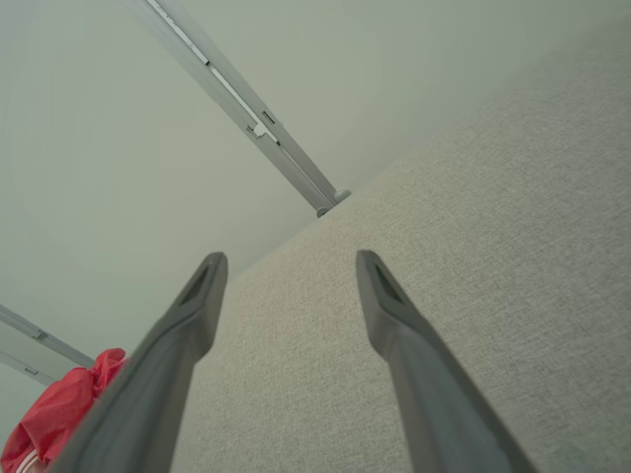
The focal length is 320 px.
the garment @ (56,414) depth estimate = 0.43 metres
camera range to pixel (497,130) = 0.35 metres
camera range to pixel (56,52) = 0.60 metres
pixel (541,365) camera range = 0.18 metres
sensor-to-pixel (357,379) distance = 0.24 metres
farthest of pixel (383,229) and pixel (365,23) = pixel (365,23)
